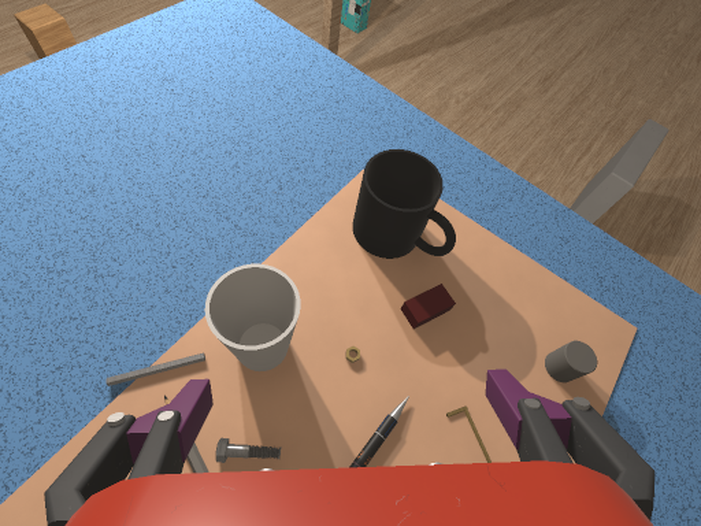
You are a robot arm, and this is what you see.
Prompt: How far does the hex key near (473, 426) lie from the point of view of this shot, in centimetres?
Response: ~36.5 centimetres

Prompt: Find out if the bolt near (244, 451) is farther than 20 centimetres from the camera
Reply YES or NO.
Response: YES

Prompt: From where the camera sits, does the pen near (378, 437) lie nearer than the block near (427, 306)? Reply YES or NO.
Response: YES

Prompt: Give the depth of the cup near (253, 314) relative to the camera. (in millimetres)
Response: ~369 millimetres

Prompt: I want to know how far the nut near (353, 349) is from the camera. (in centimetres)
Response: ~38.5 centimetres

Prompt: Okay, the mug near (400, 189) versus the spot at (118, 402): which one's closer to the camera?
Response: The spot at (118, 402)

